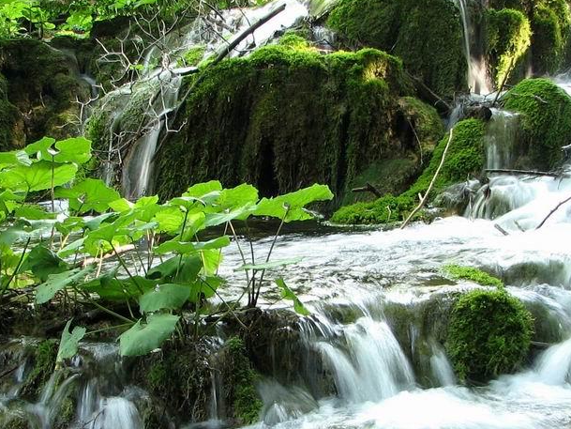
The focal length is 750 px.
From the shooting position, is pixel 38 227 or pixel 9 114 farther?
pixel 9 114

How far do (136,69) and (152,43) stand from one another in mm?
932

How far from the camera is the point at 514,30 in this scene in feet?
27.3

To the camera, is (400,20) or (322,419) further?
(400,20)

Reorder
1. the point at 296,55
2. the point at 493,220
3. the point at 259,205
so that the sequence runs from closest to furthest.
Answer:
the point at 259,205 → the point at 493,220 → the point at 296,55

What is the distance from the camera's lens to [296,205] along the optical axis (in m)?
3.45

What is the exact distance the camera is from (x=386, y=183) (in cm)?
717

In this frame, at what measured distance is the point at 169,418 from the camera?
3.29 metres

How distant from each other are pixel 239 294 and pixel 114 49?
709cm

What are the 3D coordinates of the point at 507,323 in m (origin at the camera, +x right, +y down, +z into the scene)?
(1.13, 0.57, 3.94)

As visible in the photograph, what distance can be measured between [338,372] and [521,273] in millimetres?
1538

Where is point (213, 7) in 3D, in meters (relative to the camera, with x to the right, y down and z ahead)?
(-0.85, -2.35, 8.72)

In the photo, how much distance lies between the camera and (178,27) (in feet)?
33.3

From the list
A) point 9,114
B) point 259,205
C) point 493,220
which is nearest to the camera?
point 259,205

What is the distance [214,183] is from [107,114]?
4.73 m

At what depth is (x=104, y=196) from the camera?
3.51 m

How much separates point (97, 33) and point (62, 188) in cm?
750

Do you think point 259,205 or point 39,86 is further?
point 39,86

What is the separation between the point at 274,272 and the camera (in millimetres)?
4717

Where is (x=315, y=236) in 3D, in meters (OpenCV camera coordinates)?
(0.24, 0.19, 6.26)

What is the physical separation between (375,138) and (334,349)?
3889 millimetres

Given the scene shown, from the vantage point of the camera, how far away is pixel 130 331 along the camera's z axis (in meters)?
2.96

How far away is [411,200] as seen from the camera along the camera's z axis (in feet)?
22.4
